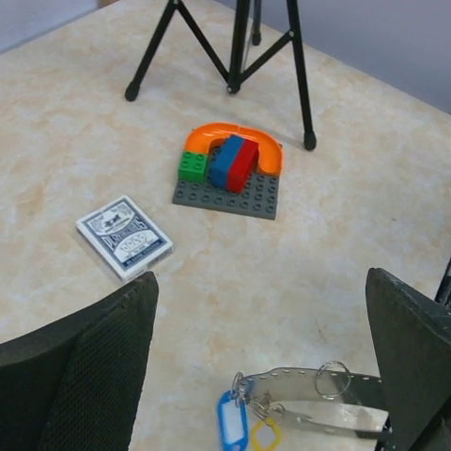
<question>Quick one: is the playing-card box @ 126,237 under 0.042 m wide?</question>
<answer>no</answer>
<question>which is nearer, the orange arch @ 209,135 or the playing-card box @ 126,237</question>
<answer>the playing-card box</answer>
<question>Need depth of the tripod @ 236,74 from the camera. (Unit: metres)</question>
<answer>~0.595 m</answer>
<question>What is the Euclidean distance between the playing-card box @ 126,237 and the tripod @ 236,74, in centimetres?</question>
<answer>~30.2 cm</answer>
